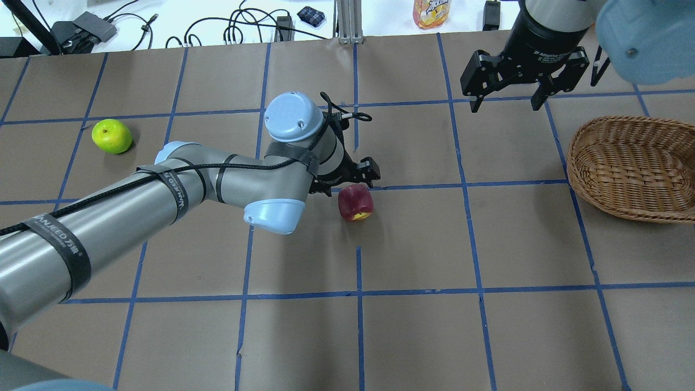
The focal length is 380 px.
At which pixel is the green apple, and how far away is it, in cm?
(111, 136), 90.5 cm
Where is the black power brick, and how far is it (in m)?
(283, 21), 1.212 m
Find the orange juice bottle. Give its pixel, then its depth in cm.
(427, 14), 113.6 cm
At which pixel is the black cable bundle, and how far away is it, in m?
(252, 19), 1.226 m
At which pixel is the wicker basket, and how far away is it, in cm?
(637, 166), 84.9 cm
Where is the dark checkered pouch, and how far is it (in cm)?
(315, 18), 120.4 cm
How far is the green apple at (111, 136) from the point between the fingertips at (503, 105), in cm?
86.8
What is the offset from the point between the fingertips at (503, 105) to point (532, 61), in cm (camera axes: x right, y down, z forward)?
-2.0, -1.9, -13.2
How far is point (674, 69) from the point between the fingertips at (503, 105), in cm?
29.7
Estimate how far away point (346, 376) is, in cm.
72.1
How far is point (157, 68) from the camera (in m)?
1.08
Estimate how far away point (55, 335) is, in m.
0.79
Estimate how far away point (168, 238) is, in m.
0.86
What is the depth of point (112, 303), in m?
0.80
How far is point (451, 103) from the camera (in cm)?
96.3
